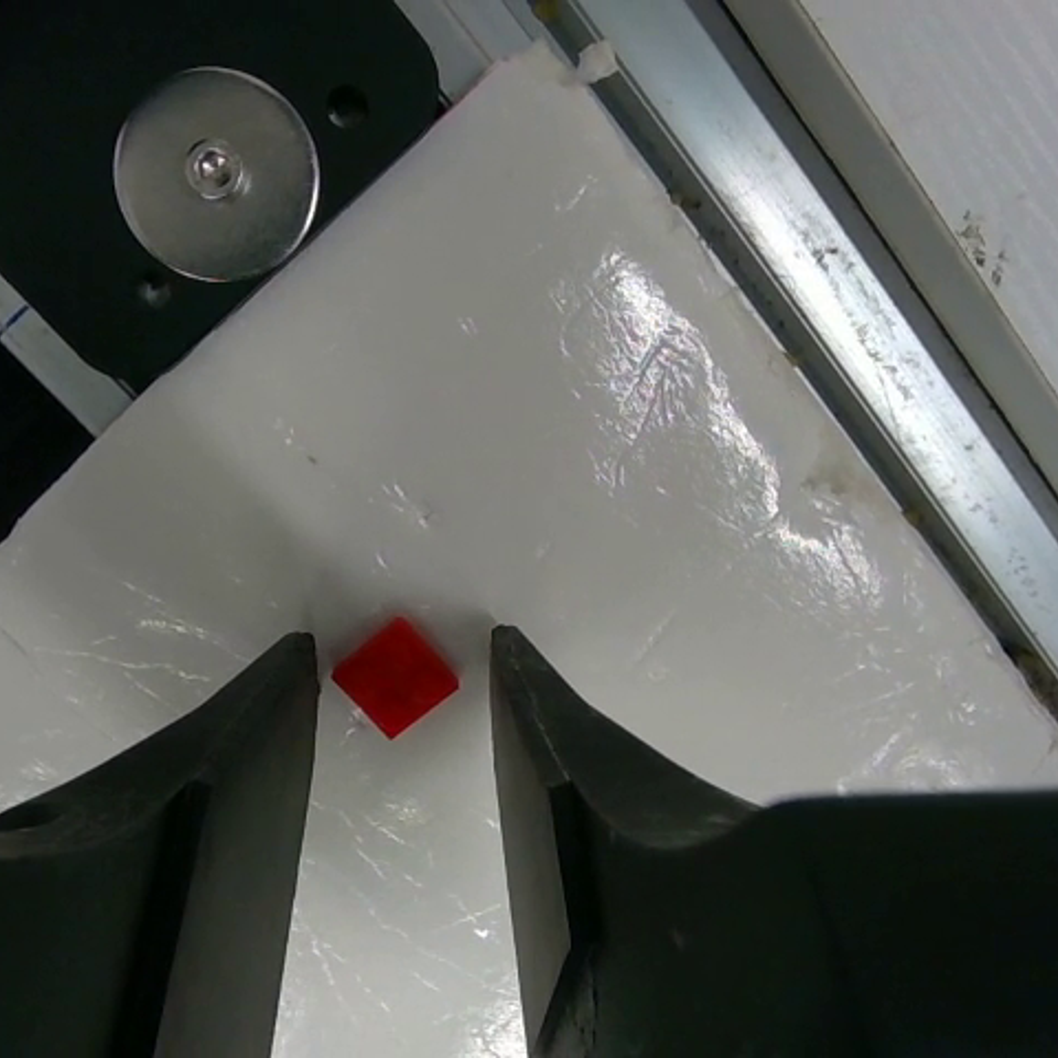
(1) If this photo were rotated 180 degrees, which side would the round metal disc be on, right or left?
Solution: Right.
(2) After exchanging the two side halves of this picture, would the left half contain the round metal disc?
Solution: No.
